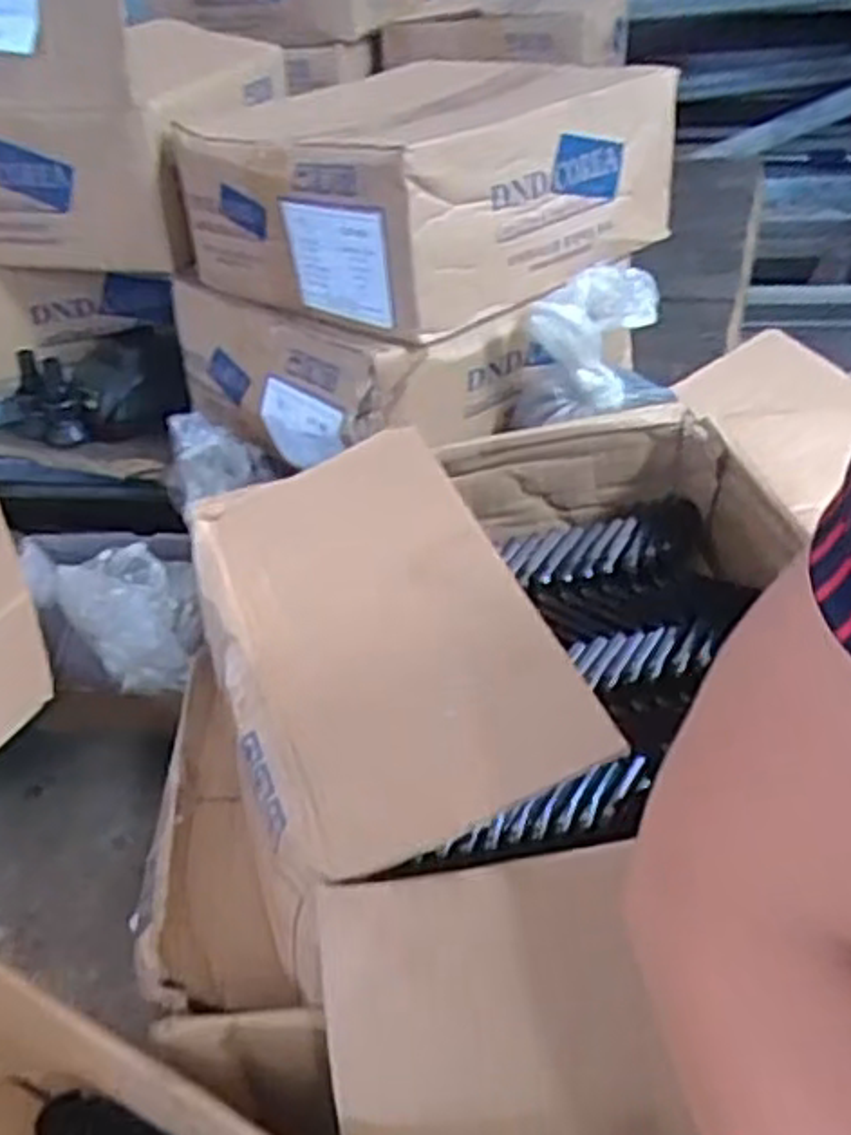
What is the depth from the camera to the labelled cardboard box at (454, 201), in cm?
89.3
